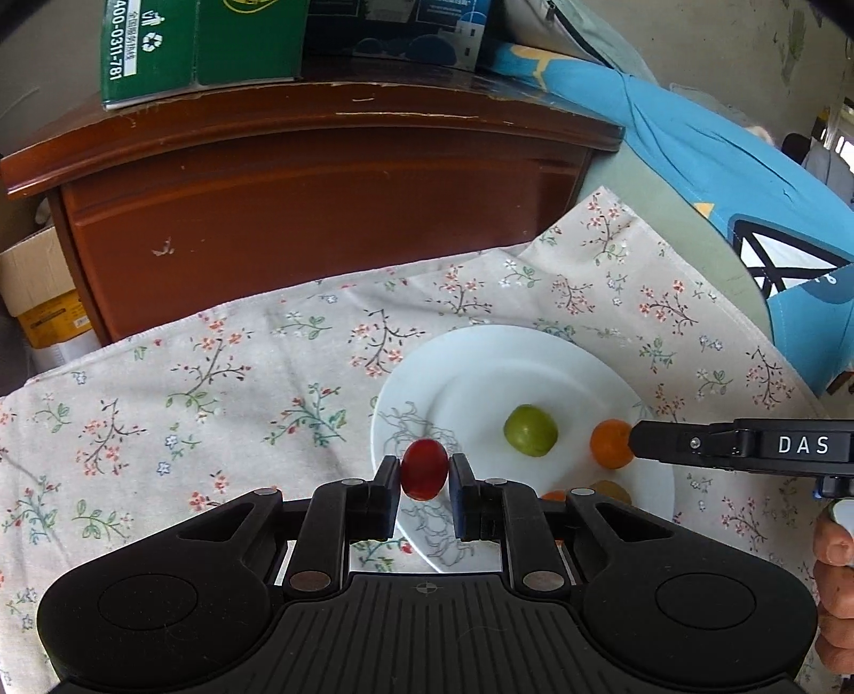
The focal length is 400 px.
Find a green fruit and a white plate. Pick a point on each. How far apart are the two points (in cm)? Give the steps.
Green fruit: at (529, 427), depth ≈ 22.2 cm
White plate: at (455, 391), depth ≈ 25.8 cm
Gap in the image plane ≈ 4.5 cm
Depth gap = 25.8 − 22.2 = 3.6 cm
Distance = √(gap in the image plane² + depth gap²) = √(4.5² + 3.6²) = 5.8 cm
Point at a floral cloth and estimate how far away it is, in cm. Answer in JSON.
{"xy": [220, 403], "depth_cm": 22.1}
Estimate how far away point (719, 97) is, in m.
0.760
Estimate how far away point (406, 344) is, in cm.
27.9
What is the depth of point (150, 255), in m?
0.203
